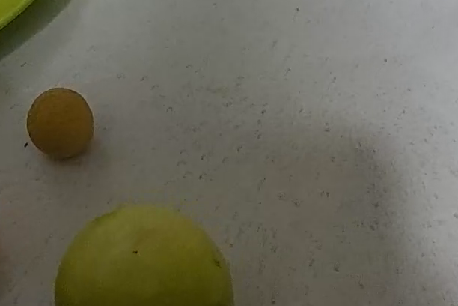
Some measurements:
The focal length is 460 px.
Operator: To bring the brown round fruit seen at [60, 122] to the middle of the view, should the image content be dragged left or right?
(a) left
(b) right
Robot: (b)
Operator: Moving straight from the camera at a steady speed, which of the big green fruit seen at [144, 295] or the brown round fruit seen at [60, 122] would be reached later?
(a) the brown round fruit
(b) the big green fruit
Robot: (a)
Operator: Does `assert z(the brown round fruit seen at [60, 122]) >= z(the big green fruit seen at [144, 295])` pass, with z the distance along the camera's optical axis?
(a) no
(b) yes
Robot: (b)
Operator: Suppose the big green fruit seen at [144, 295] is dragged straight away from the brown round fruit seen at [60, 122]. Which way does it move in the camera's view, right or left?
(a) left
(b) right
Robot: (b)
